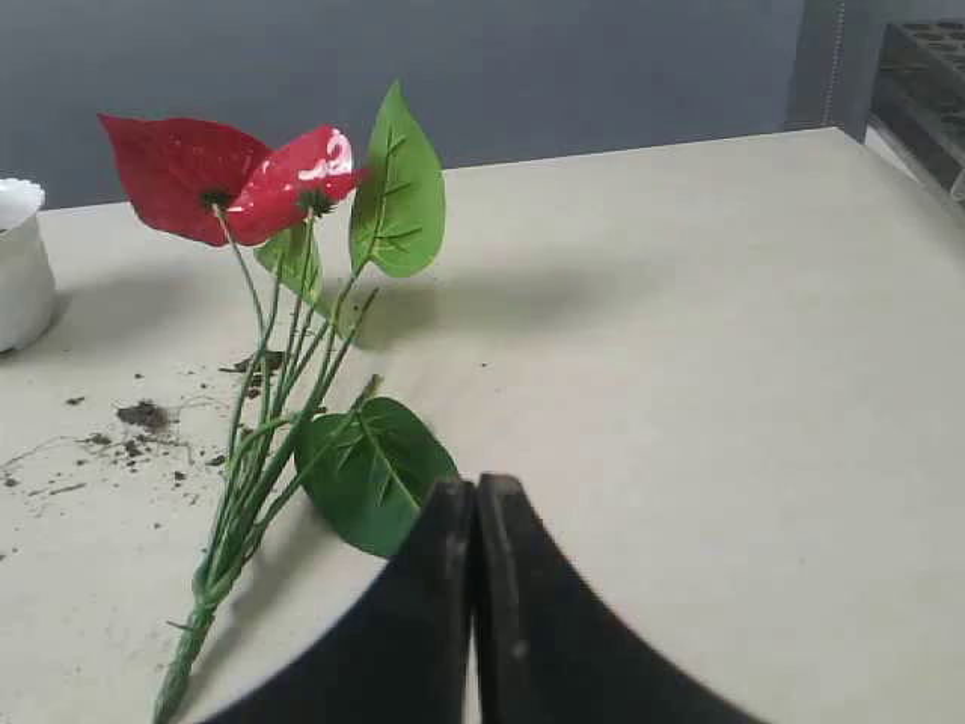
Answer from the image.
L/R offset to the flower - 173 mm left
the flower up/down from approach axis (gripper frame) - 10 mm up
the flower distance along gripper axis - 346 mm
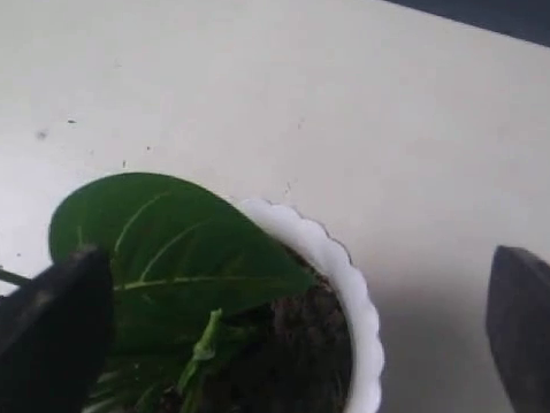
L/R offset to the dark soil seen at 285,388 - 7 mm left
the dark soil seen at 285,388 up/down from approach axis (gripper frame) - 109 mm down
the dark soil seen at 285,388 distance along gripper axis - 83 mm
